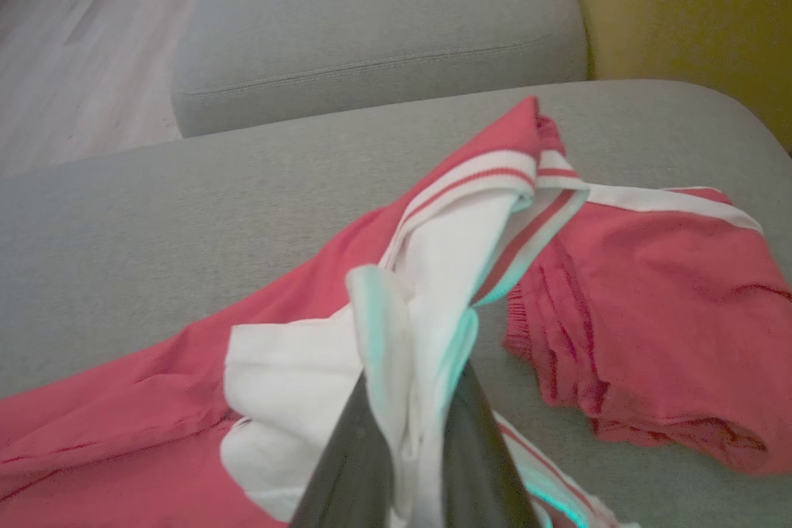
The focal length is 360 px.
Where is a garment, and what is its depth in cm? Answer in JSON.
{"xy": [651, 321], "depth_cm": 16.7}
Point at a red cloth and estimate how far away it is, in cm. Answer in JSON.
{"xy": [91, 452], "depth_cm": 20.5}
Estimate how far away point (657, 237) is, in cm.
20.0
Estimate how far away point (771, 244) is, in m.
0.226
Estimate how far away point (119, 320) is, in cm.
26.4
